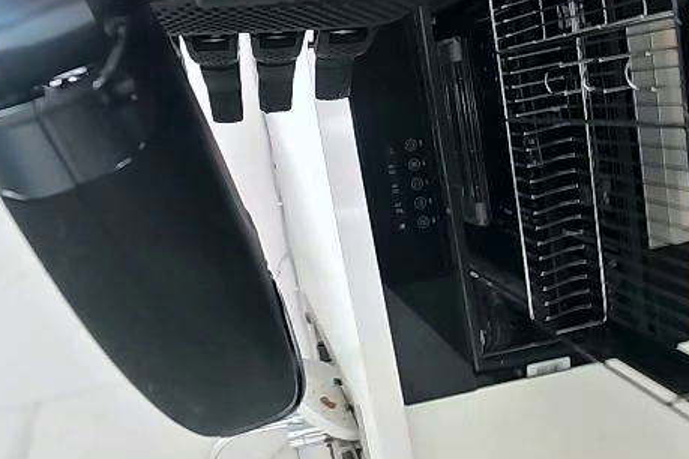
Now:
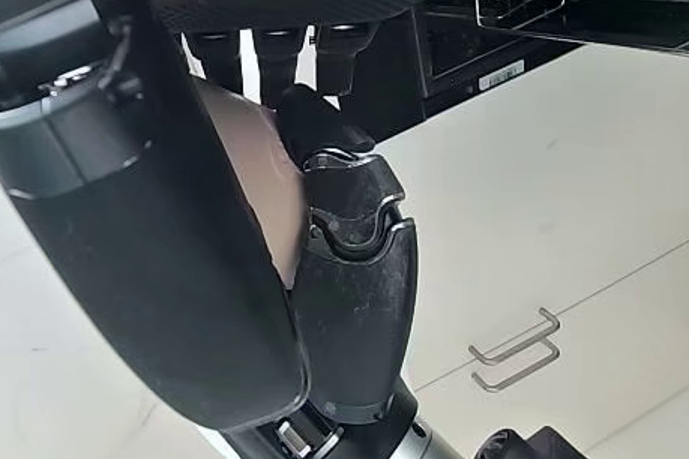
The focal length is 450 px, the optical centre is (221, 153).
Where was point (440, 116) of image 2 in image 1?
[491, 389]
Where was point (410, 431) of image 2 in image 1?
out of view
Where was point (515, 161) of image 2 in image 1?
[564, 446]
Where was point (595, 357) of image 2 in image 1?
out of view
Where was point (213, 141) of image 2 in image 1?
on the gripper
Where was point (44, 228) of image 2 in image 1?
on the gripper
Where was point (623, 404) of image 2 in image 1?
out of view
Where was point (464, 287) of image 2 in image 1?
out of view
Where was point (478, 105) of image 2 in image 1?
[526, 388]
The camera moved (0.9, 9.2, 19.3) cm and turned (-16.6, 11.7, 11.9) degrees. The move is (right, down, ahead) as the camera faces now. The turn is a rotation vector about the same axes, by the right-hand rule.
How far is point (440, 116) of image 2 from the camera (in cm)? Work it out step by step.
Same point in image 1: (491, 389)
Lens distortion: small
Without the rotation = (491, 389) rotated by (16.6, -11.7, -11.9) degrees = (385, 188)
Disparity in y = 188 − 116 = 72 px
Pixels from centre = 188 − 153 = 35 px
Depth = (focal length × move down − pixels from centre × move ahead) ÷ disparity = (450 × 9.2 − 35 × 19.3) ÷ 72 = (4140 − 675.5) ÷ 72 = 3464.5 ÷ 72 = 48.1 cm
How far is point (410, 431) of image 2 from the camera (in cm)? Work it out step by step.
Same point in image 1: out of view, so can't triangulate
Depth by eye ≈ 19.8 cm
